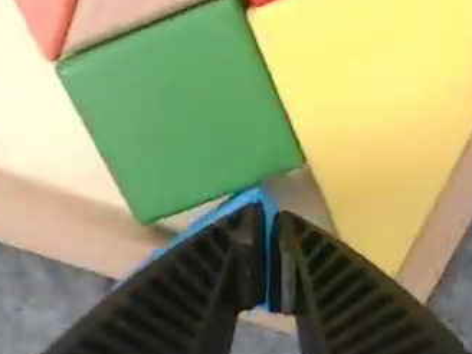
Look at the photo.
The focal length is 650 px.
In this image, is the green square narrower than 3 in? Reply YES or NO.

YES

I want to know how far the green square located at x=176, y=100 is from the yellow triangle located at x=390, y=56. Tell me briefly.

Best guess: 1.6 in.

